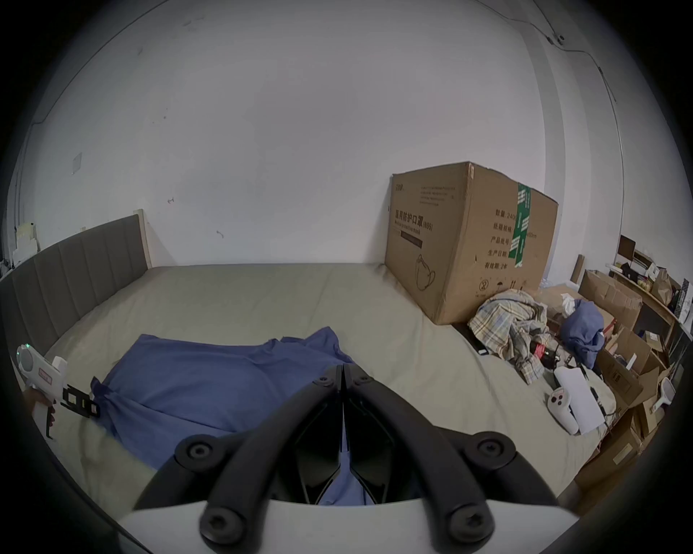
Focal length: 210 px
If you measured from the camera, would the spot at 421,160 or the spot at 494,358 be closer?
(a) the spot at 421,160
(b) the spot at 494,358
(b) the spot at 494,358
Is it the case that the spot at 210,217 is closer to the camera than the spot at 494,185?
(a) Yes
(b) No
(b) No
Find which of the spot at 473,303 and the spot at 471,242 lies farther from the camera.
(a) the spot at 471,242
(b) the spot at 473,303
(b) the spot at 473,303
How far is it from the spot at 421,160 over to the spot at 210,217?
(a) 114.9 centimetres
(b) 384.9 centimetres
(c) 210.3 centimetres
(a) 114.9 centimetres
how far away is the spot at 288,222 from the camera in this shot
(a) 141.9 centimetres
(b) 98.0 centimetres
(b) 98.0 centimetres
